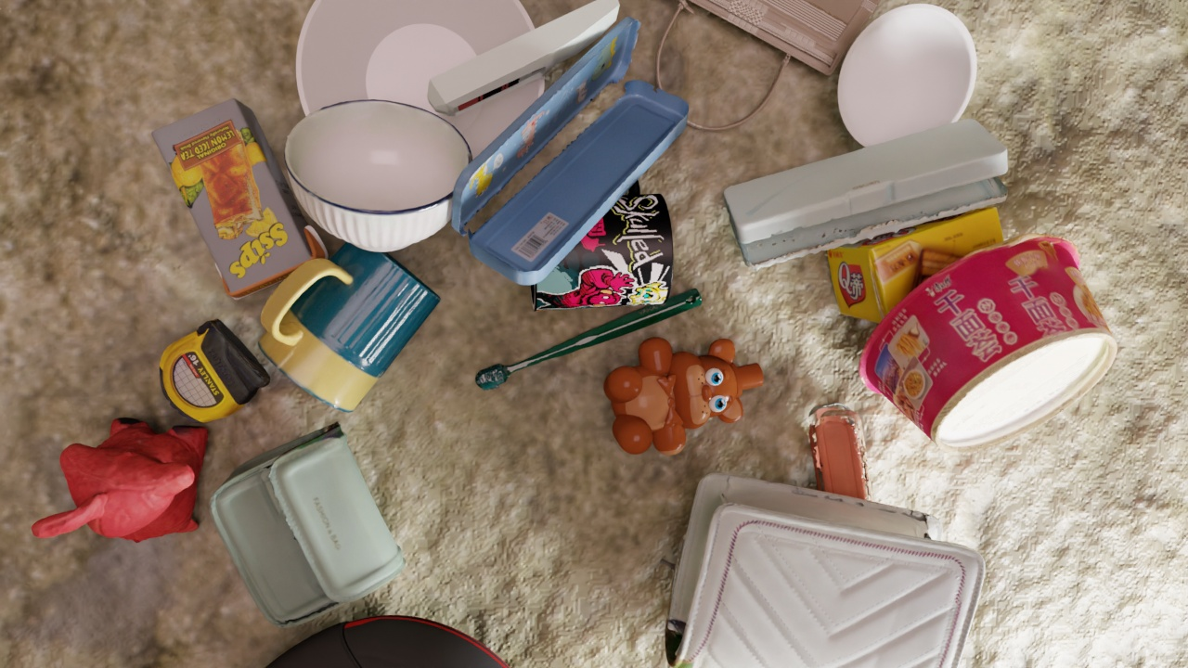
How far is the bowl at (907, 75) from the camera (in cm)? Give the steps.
Edge pixels: (906, 5), (906, 135)
Actual size ≈ 10.1 cm
Size in the image = 135 - 5 = 130 px
Focal length ≈ 850 px
Depth = focal length × actual size / size in the image = 850 × 10.1 / 130 = 66.0 cm
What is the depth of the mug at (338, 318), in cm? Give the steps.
Edge pixels: (391, 257), (291, 380)
Actual size ≈ 11.2 cm
Size in the image = √((391 - 291)² + (380 - 257)²) = 159 px
Depth = focal length × actual size / size in the image = 850 × 11.2 / 159 = 59.9 cm
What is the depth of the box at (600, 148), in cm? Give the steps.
Edge pixels: (638, 30), (450, 219)
Actual size ≈ 18.2 cm
Size in the image = √((638 - 450)² + (219 - 30)²) = 267 px
Depth = focal length × actual size / size in the image = 850 × 18.2 / 267 = 57.9 cm
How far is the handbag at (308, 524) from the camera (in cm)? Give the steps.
Edge pixels: (266, 451), (340, 605)
Actual size ≈ 12.6 cm
Size in the image = √((340 - 266)² + (605 - 451)²) = 171 px
Depth = focal length × actual size / size in the image = 850 × 12.6 / 171 = 62.6 cm
